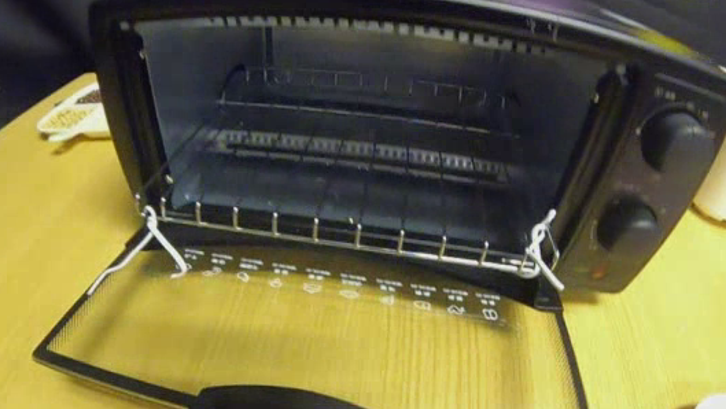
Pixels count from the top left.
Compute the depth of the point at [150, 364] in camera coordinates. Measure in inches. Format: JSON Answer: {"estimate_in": 8.3}
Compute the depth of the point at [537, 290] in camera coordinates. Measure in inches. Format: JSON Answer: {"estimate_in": 10.5}
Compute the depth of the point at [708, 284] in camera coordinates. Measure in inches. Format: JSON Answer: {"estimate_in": 11.8}
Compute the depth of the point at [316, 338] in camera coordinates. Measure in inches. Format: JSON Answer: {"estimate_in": 9.4}
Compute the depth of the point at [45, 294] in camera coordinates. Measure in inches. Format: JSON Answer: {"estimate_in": 9.6}
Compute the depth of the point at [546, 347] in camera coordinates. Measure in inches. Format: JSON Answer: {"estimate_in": 9.6}
